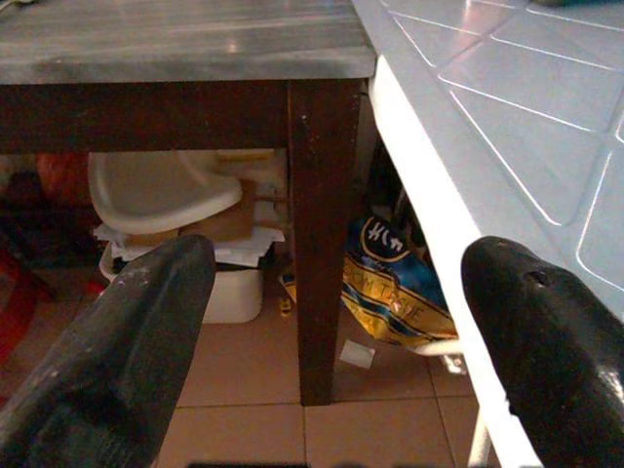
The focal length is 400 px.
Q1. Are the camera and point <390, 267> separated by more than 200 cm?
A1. no

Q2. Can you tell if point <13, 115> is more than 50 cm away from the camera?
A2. no

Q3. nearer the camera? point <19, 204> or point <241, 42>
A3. Point <241, 42>, it seems.

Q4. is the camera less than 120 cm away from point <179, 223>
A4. yes

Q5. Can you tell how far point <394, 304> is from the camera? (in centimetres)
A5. About 80.1 cm from the camera.

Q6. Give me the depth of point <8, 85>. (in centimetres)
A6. It's roughly 31.3 cm from the lens.

